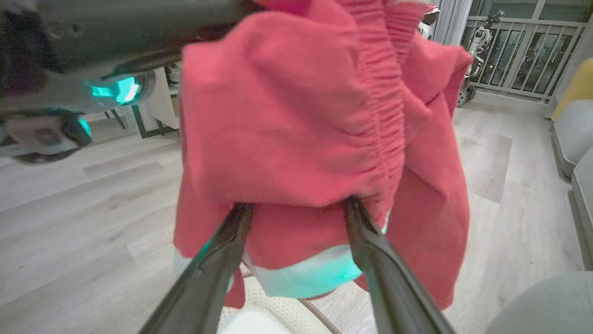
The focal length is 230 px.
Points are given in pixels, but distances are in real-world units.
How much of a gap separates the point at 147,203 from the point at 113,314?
0.484 metres

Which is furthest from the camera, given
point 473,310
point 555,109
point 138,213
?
point 555,109

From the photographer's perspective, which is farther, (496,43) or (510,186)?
(496,43)

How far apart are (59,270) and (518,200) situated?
1851 millimetres

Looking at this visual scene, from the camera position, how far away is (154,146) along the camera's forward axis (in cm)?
150.6

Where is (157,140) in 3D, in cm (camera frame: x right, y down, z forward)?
(-96.4, -17.8, 159.0)

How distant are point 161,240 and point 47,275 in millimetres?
340

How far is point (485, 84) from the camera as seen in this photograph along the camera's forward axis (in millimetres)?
2933

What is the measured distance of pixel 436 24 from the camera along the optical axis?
291.0cm

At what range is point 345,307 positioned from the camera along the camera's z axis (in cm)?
59.8

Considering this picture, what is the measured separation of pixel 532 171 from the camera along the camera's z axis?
130.9 centimetres

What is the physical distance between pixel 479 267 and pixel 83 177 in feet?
5.801

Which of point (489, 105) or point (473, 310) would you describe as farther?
point (489, 105)

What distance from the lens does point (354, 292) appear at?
2.088 feet

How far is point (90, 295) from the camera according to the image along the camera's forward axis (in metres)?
0.642

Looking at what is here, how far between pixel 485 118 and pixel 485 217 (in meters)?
1.860

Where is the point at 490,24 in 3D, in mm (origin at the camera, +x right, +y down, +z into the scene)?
(2113, -1536, 2406)

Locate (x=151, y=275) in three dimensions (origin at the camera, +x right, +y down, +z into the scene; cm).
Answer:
(-44.1, 33.4, 69.5)

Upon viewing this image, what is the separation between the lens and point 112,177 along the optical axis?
1.173 metres

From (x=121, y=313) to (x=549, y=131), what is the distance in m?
3.135

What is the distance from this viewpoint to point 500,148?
5.201 feet

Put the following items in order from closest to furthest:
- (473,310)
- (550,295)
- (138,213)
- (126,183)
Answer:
(550,295) < (473,310) < (138,213) < (126,183)

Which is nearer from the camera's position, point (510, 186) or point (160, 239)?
point (160, 239)
